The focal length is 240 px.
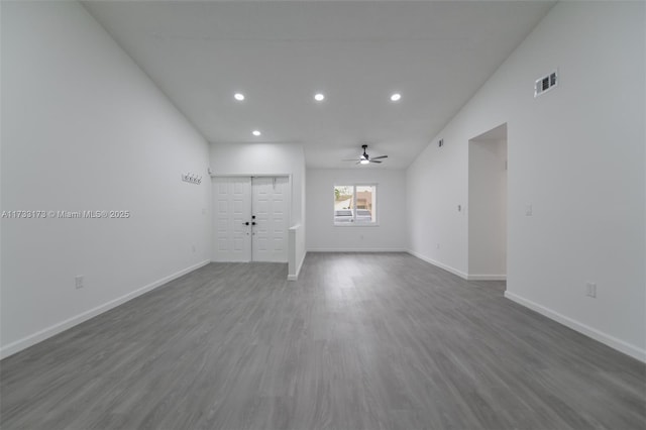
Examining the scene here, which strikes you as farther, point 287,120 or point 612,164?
point 287,120

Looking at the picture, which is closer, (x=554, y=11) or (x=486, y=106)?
(x=554, y=11)

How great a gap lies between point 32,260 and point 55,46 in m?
2.19

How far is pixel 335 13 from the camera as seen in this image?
2.97m

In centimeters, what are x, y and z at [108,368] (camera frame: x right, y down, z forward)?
(-167, 120, 188)

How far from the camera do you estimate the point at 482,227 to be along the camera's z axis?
14.4 ft

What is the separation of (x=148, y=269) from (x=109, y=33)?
3344 mm

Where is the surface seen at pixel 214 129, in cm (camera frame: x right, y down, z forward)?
(-246, -193, 547)

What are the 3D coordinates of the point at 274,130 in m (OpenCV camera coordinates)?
(-1.11, -1.91, 5.48)

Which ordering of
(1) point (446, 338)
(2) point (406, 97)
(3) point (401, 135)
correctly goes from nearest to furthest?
(1) point (446, 338)
(2) point (406, 97)
(3) point (401, 135)

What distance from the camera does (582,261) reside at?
252 centimetres

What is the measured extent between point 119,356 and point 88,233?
1.67m

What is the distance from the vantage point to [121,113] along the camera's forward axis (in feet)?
11.1

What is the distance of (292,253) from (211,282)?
1512mm

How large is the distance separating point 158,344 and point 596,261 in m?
4.29

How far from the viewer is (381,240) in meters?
8.05

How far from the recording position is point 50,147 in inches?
97.2

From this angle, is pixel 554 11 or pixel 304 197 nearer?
pixel 554 11

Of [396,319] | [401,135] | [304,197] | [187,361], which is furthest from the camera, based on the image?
[304,197]

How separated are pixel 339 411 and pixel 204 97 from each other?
5036mm

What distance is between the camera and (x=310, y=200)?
8.05 metres

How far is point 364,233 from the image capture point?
805 centimetres

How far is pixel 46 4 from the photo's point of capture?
243 centimetres
